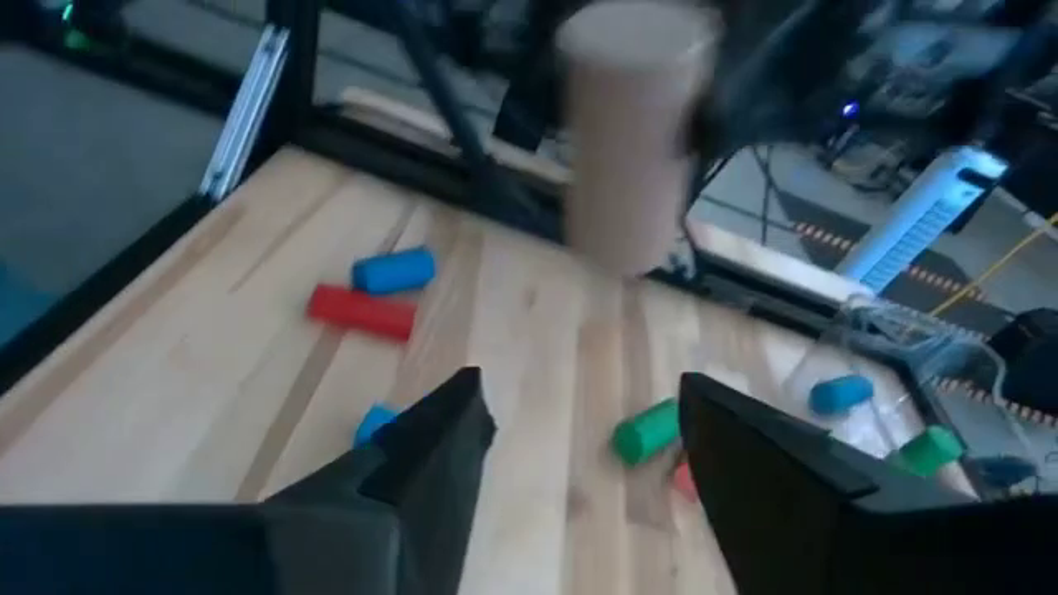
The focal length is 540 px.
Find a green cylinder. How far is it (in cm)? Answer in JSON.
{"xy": [648, 430], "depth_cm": 39.2}
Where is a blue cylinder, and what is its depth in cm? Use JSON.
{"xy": [399, 271], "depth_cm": 42.3}
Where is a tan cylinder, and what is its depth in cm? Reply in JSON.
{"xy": [637, 43], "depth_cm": 10.6}
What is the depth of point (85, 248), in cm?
37.7
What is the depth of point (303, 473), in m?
0.307
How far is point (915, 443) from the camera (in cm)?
46.1
